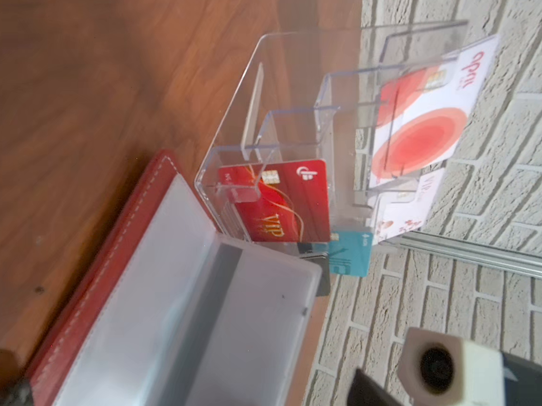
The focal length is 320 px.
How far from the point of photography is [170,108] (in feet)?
0.417

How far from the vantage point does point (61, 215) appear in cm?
8.5

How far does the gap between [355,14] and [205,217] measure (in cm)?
40.9

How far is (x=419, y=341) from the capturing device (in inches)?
7.14

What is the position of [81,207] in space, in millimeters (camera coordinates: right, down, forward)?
(-61, 1, 91)

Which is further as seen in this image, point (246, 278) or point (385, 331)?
point (385, 331)

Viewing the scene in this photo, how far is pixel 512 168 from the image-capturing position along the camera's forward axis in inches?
27.14

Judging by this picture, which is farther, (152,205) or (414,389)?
(414,389)

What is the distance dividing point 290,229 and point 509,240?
0.813 meters

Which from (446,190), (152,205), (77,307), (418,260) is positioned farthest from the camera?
(418,260)

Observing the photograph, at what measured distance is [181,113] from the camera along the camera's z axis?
135 mm

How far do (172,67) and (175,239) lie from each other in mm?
67

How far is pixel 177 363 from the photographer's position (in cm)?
14.0

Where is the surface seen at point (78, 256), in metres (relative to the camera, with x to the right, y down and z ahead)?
(-0.063, 0.017, 0.093)

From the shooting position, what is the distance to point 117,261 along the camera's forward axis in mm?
103

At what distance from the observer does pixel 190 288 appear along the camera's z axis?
0.150 m

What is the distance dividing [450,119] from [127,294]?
0.205 meters

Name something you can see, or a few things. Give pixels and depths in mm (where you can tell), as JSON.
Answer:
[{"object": "rack", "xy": [262, 109]}, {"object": "holder", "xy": [101, 287], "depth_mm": 98}]
